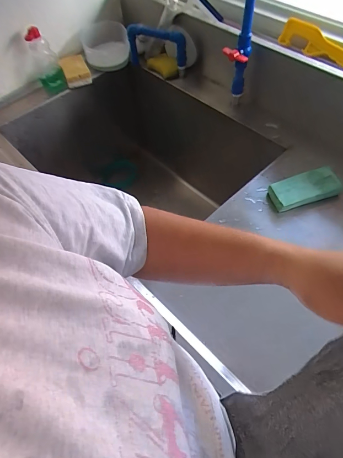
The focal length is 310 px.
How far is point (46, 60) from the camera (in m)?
0.830
